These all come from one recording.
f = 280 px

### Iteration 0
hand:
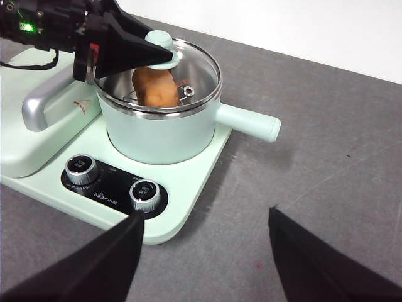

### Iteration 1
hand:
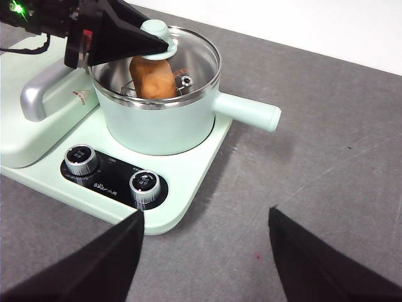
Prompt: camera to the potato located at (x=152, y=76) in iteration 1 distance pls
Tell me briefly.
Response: Roughly 34 cm from the viewpoint.

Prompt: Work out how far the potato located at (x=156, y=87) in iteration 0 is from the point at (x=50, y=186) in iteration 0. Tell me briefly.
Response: Estimated: 17 cm.

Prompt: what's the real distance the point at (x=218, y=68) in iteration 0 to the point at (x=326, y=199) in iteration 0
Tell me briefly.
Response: Around 25 cm.

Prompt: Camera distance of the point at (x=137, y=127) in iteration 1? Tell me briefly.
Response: About 34 cm from the camera.

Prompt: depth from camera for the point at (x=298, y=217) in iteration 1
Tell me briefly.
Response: Close to 39 cm.

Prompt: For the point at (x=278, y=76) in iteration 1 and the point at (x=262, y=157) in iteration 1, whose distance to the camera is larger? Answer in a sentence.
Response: I'd go with the point at (x=278, y=76) in iteration 1.

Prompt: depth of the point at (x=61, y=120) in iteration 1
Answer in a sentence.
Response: The depth is 37 cm.

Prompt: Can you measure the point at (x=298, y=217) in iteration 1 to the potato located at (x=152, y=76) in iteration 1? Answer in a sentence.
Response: That's roughly 27 cm.

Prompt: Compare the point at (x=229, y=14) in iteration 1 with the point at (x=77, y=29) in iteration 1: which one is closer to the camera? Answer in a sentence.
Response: The point at (x=77, y=29) in iteration 1 sits closer.

